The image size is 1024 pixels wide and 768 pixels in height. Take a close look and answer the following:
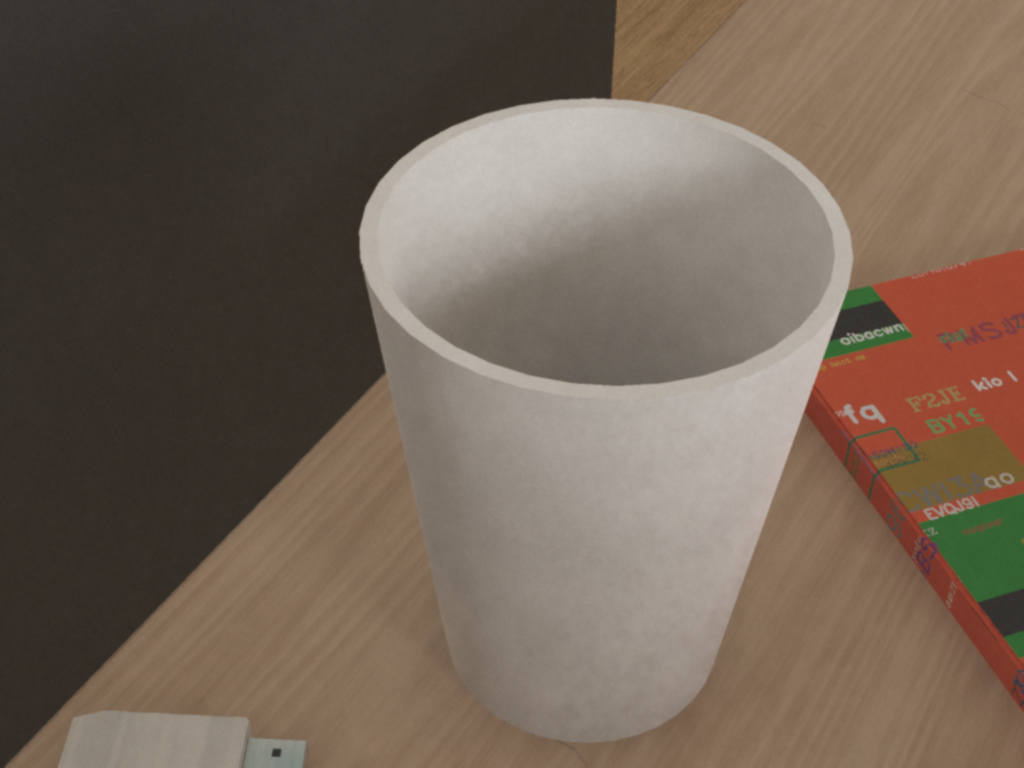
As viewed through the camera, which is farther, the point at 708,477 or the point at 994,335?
the point at 994,335

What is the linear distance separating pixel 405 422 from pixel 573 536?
0.119 feet

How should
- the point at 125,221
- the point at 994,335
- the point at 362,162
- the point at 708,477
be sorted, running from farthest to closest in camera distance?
the point at 362,162, the point at 125,221, the point at 994,335, the point at 708,477

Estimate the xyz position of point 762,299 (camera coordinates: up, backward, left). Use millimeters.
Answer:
(16, -298, -48)

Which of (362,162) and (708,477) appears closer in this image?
(708,477)

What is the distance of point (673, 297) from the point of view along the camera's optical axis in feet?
1.037

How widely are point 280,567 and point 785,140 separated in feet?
0.725

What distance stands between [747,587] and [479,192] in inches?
4.47

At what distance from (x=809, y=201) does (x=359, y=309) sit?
373mm

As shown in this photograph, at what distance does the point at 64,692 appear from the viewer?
0.542m

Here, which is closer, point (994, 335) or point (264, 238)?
point (994, 335)

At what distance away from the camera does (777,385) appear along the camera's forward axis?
0.249m

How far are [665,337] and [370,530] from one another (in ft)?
0.287

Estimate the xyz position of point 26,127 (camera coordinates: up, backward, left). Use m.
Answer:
(0.070, -0.427, 0.133)

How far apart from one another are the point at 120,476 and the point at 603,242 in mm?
267

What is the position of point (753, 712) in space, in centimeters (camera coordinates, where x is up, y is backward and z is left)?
(-6.8, -32.5, -5.0)

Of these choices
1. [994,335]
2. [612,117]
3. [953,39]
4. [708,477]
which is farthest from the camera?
[953,39]

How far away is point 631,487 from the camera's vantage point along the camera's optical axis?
254mm

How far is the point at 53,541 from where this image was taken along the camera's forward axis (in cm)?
50.5

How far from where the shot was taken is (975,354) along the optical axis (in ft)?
1.293

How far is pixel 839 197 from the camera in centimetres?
46.0

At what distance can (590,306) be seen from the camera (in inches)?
12.70

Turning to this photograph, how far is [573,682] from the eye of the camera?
30.1cm
